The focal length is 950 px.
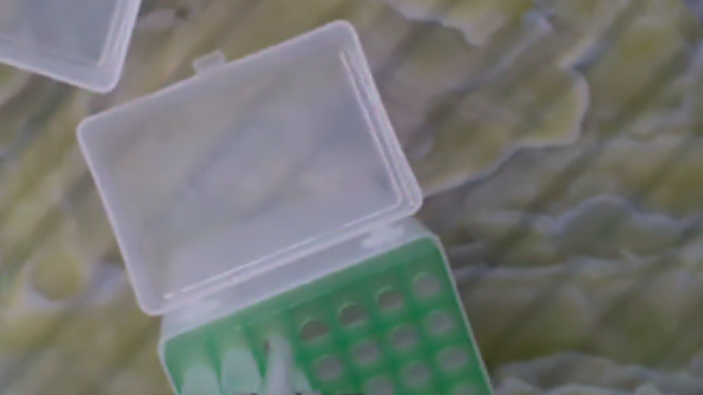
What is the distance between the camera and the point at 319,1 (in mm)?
497

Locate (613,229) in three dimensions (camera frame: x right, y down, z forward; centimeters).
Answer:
(15.0, 1.8, 56.3)

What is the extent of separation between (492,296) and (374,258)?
177 mm

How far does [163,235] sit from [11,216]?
0.263 feet

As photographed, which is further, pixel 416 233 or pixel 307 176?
pixel 307 176

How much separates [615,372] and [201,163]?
27.9 cm

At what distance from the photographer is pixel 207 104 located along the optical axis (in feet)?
1.64

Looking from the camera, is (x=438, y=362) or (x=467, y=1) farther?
(x=467, y=1)

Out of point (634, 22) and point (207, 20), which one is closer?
point (207, 20)

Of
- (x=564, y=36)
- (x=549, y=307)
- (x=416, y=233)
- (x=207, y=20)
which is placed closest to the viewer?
(x=416, y=233)

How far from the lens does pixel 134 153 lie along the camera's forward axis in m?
0.50

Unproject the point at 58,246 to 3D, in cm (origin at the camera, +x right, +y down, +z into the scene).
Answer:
(-15.7, 2.6, 50.4)

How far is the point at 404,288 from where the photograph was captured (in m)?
0.40

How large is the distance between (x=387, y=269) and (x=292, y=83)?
5.79 inches

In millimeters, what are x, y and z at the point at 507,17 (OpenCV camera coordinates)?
(84, -97, 519)

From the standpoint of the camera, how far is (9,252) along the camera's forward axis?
1.641ft

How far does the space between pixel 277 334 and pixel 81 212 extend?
16.3cm

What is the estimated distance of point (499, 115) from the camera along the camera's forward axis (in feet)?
1.75

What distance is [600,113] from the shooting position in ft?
1.78

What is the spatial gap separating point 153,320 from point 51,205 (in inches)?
3.31

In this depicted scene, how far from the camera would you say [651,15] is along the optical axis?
0.53m

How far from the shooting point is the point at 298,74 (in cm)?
50.6

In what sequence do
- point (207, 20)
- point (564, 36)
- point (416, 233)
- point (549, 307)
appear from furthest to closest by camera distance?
point (549, 307)
point (564, 36)
point (207, 20)
point (416, 233)
